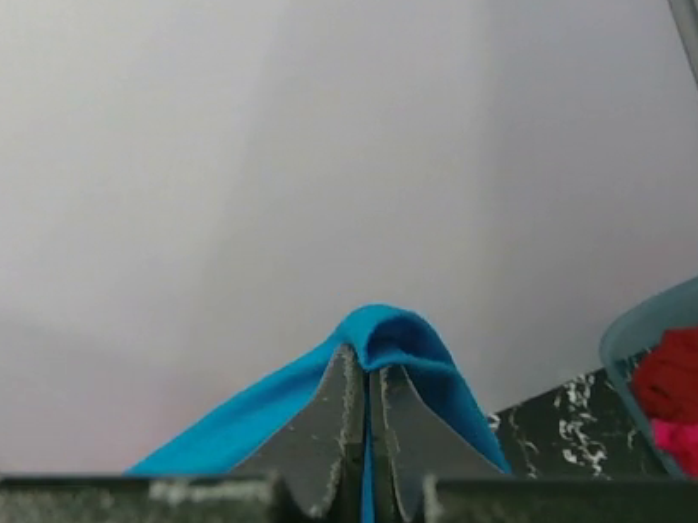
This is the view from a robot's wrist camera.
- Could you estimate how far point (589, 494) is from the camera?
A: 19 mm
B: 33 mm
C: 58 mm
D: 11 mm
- B
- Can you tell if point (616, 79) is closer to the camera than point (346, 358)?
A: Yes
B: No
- B
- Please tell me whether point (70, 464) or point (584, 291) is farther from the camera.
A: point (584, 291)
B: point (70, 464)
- B
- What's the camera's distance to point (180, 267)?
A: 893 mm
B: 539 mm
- A
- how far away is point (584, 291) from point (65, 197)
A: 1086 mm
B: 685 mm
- B
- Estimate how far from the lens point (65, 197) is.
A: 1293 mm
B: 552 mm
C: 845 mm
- C
